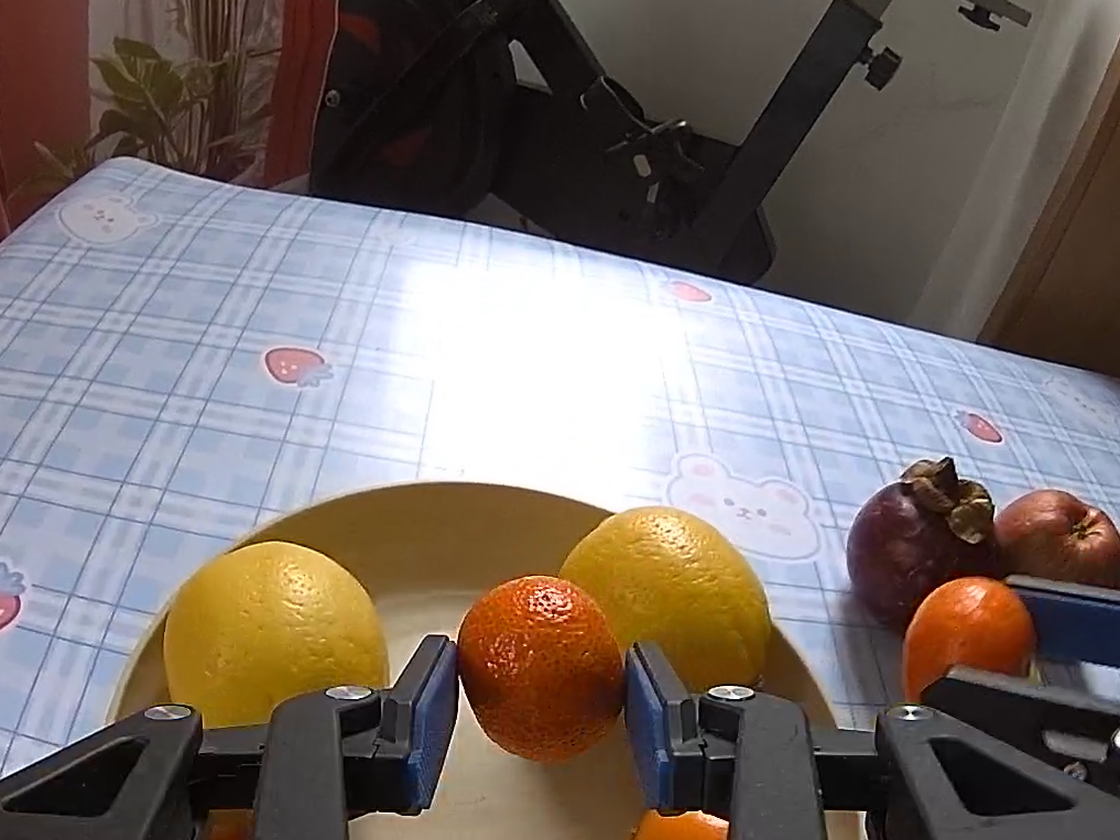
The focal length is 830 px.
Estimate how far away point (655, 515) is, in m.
0.228
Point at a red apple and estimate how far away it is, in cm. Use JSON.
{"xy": [1063, 541], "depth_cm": 26.7}
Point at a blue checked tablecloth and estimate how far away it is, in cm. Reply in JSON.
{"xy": [444, 334], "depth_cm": 37.1}
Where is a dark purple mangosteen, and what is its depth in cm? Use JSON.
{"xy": [923, 543], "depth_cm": 26.0}
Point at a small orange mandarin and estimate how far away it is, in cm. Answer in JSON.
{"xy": [540, 664], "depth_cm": 13.9}
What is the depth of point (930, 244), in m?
1.206
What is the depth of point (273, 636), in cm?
17.3
